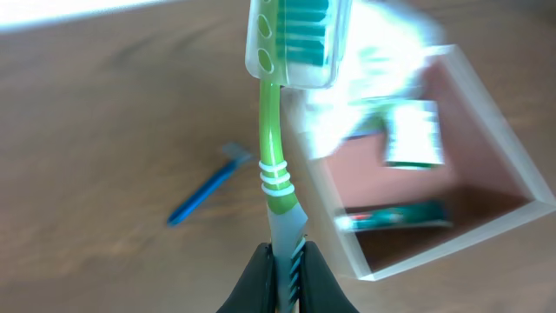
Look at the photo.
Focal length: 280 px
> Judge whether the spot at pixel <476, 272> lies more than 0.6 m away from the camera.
no
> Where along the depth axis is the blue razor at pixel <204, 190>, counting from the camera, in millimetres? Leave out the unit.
333
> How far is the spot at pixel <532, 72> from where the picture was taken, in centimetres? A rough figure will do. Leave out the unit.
43
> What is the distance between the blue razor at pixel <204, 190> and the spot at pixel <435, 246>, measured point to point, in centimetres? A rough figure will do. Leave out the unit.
24
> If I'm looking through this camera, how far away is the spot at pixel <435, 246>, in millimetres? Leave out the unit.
241
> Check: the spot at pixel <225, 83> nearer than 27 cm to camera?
no
